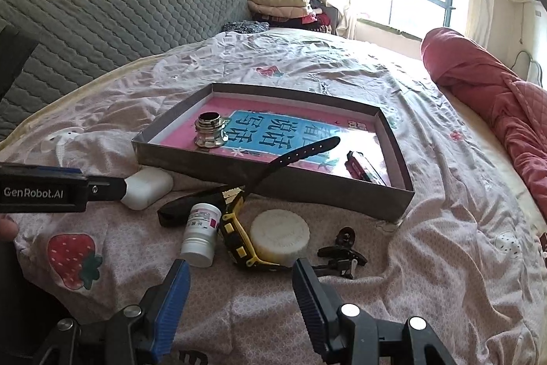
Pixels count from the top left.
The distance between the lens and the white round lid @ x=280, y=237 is 186 mm.
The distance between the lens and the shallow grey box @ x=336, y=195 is 206 mm.
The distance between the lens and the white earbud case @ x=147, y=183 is 225 mm.
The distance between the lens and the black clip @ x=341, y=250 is 179 mm.
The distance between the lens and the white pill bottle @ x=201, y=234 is 175 mm.
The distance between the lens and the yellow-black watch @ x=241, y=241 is 160 mm.
